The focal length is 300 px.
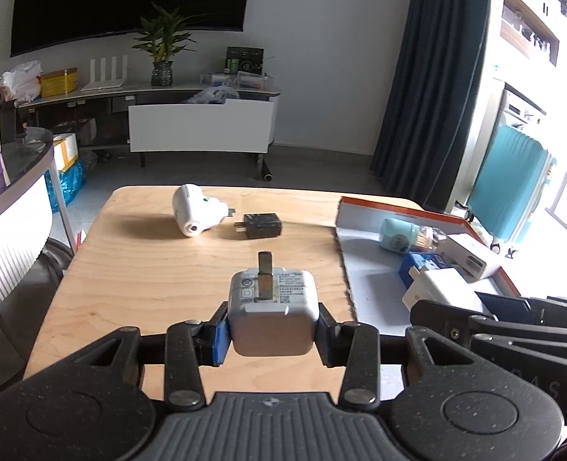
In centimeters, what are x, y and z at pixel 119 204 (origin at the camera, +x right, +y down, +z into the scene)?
(-23.0, -3.9, 37.6)

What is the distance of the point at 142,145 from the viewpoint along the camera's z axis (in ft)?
3.417

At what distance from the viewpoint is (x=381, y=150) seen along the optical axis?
1508 millimetres

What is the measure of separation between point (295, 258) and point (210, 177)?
1104 millimetres

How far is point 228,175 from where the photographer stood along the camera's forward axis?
137.9 cm

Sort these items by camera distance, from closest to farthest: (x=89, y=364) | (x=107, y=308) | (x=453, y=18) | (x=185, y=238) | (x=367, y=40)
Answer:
1. (x=89, y=364)
2. (x=107, y=308)
3. (x=185, y=238)
4. (x=453, y=18)
5. (x=367, y=40)

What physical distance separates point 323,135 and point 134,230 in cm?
140.4

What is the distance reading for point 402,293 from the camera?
0.996ft

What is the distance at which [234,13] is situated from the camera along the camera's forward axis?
1108 mm

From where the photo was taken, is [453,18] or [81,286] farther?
[453,18]

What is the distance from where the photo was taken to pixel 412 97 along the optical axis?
1.199m

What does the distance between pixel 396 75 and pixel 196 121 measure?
1024 millimetres

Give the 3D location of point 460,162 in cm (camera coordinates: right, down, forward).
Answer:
(75.3, -29.5, 108.7)

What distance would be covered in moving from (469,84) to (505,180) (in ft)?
1.523

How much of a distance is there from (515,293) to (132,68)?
62.70 inches

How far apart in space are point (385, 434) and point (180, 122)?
115.1 centimetres

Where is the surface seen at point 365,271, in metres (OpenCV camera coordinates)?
(0.093, 0.045, 0.329)

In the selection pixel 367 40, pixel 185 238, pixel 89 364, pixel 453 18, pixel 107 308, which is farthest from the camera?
pixel 367 40

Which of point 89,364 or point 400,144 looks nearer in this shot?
point 89,364

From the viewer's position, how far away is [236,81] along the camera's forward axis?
114.4 centimetres

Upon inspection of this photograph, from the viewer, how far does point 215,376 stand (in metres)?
0.197

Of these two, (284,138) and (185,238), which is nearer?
(185,238)

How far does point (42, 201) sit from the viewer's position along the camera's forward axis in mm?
440
